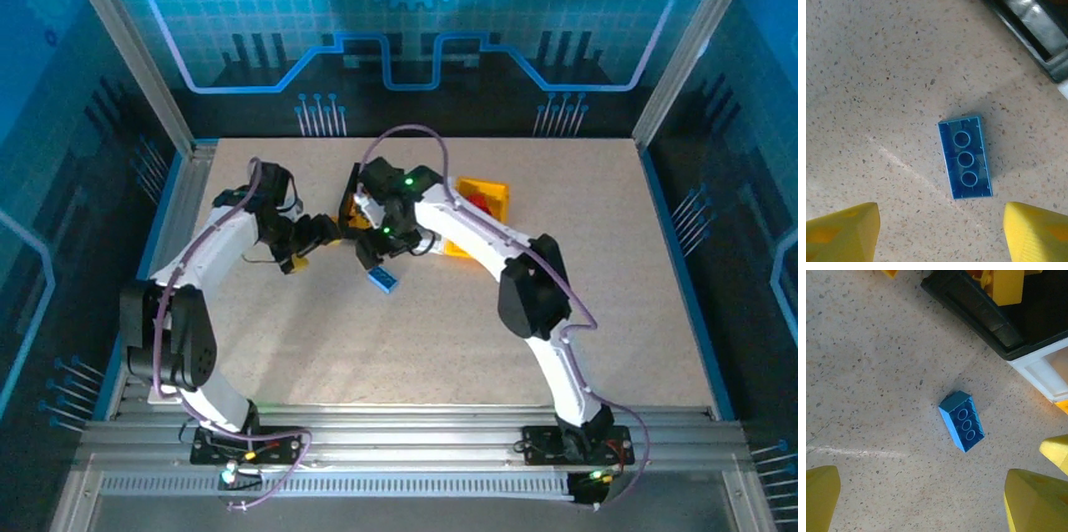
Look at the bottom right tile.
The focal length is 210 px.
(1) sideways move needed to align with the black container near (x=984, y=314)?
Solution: Right: 5.0 centimeters.
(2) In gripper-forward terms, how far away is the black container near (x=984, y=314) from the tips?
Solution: About 11.9 centimeters.
